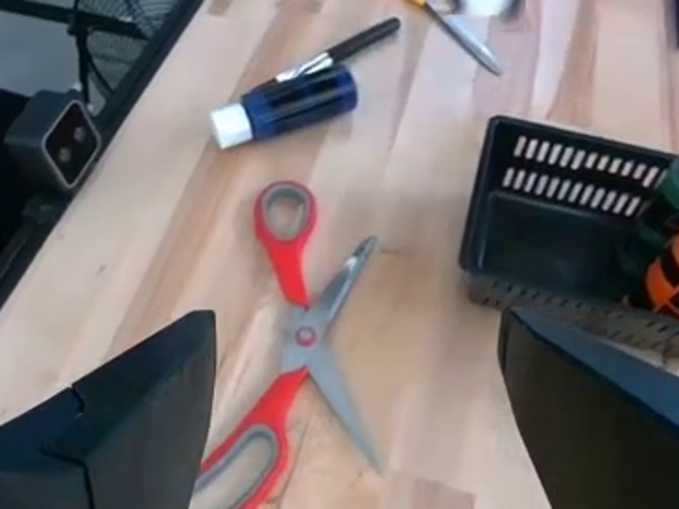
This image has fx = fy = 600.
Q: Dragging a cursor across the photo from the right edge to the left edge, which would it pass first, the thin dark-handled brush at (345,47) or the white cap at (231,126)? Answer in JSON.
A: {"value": "the thin dark-handled brush"}
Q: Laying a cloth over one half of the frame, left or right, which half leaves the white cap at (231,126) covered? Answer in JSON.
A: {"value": "left"}
